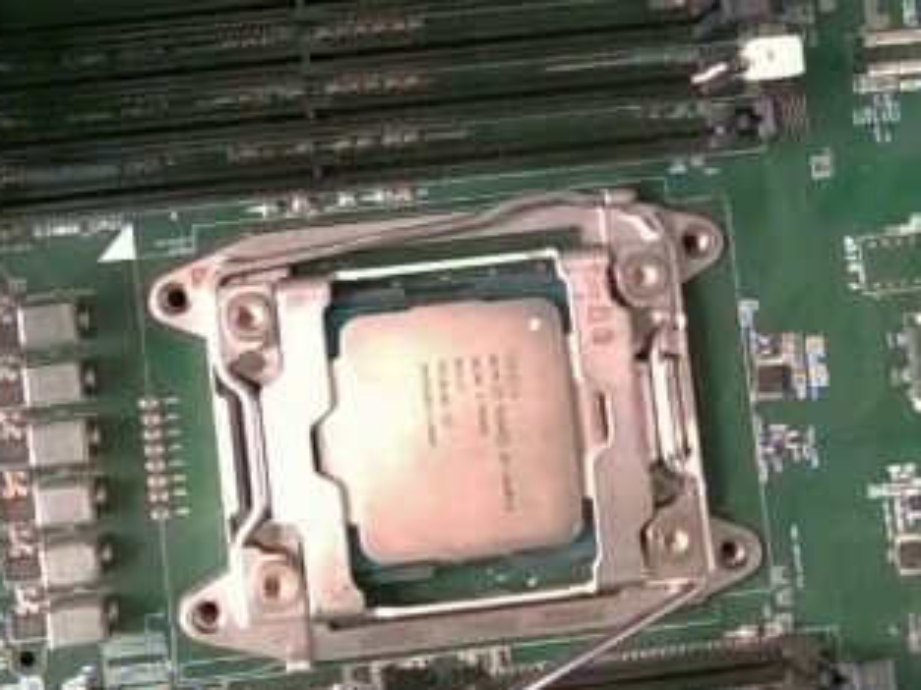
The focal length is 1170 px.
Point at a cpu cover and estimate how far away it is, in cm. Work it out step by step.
Pixel: (267, 443)
Edge pixels: (219, 453), (692, 403)
Size in the image = sqrt((692 - 219)^2 + (453 - 403)^2) = 476 px
Real size ≈ 8.3 cm
Distance = focal length * real size / size in the image = 1170 * 8.3 / 476 = 20.4 cm
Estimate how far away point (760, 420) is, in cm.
21.0
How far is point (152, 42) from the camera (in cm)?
21.0
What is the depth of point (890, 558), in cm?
21.0
